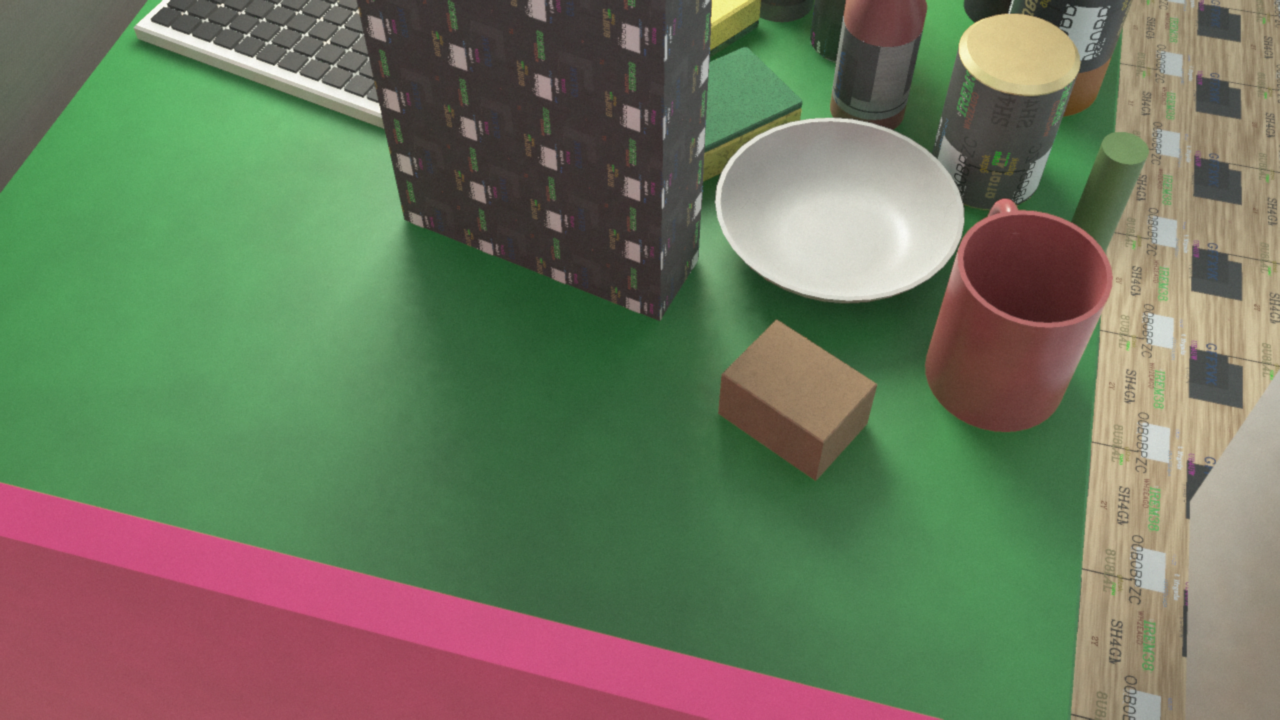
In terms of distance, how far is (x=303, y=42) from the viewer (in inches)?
37.22

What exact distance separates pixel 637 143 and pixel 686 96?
36mm

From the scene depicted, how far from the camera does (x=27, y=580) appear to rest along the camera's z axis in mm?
507

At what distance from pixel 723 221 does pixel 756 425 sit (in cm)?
14.2

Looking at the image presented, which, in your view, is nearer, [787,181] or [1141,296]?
[787,181]

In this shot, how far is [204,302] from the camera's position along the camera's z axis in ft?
2.704

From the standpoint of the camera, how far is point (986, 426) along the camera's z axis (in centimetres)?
76.4

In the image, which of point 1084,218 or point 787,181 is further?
point 787,181

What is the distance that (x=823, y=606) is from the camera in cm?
70.0

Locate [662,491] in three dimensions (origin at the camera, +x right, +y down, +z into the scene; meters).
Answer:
(0.013, 0.075, 0.742)

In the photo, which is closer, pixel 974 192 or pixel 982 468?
pixel 982 468

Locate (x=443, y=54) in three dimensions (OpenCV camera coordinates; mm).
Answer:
(-109, -169, 719)

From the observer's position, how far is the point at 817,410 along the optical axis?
0.725 meters

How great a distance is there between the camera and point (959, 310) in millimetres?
717

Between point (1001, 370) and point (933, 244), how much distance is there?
13.4cm

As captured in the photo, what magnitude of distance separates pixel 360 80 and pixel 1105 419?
1062 mm

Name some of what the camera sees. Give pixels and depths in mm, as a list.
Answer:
- cylinder (1110, 185): 787 mm
- bowl (839, 210): 865 mm

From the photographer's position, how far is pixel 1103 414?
1.604 metres
